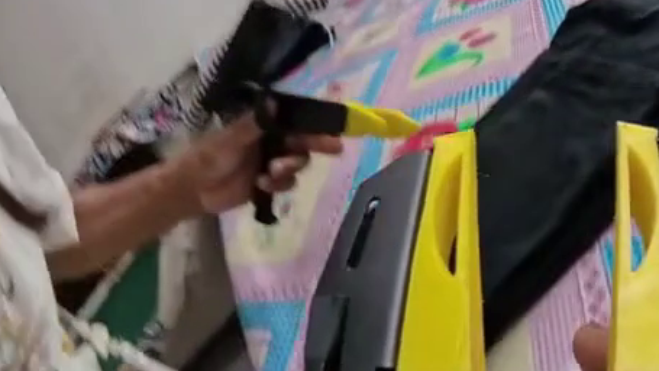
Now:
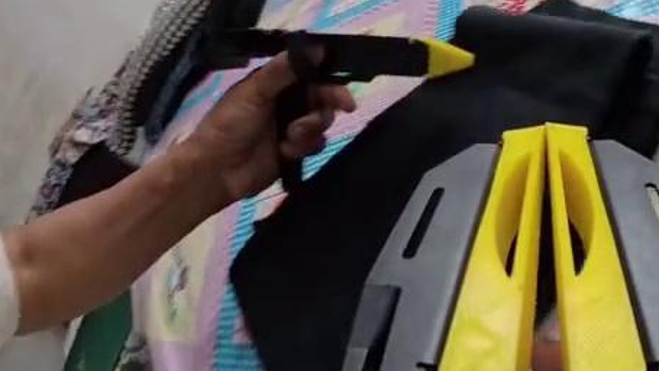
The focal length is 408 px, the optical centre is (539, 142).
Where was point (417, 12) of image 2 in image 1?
[522, 17]
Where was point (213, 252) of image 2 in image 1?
[327, 187]
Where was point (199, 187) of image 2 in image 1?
moved
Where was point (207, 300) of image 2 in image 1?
[321, 222]
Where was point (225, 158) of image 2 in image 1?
moved
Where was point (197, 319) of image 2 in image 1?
[306, 239]
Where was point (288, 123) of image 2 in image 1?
moved
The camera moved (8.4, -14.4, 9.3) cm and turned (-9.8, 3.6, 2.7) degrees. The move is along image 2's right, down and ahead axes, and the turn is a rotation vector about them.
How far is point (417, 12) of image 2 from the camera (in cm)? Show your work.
Same point in image 1: (522, 17)
Lens distortion: too large to triangulate
Depth: about 52.8 cm
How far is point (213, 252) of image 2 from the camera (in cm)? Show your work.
Same point in image 1: (327, 187)
Lens distortion: too large to triangulate
Depth: about 39.2 cm
